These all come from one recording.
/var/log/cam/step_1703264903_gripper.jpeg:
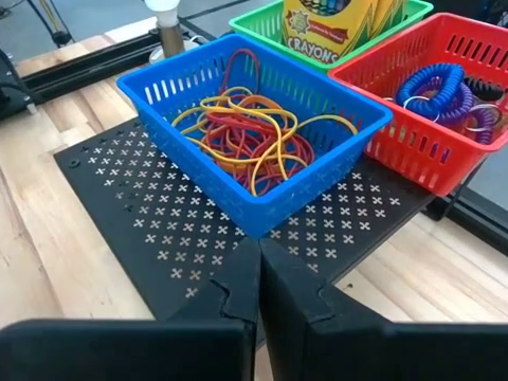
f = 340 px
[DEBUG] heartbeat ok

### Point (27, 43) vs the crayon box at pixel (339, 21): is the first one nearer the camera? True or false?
False

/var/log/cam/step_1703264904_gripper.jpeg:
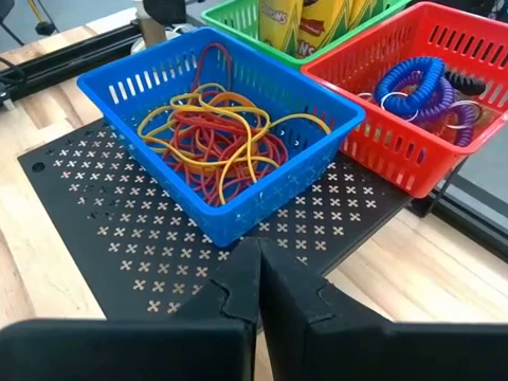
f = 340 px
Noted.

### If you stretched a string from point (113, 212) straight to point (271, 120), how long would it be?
Approx. 12.8 centimeters

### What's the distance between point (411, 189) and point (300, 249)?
Approx. 8.2 centimeters

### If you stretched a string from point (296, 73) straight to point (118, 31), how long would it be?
Approx. 55.2 centimeters

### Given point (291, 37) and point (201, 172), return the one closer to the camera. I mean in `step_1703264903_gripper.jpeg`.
Point (201, 172)

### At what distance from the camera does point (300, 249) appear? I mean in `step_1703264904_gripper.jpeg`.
Approx. 20.4 centimeters

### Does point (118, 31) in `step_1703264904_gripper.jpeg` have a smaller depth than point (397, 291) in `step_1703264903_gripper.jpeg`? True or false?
False

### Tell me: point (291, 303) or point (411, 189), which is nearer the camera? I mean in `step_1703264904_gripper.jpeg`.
Point (291, 303)

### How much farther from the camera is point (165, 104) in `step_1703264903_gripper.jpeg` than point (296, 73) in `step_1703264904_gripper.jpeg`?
4.7 centimeters

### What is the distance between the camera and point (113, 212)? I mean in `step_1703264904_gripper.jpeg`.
Approx. 22.2 centimeters

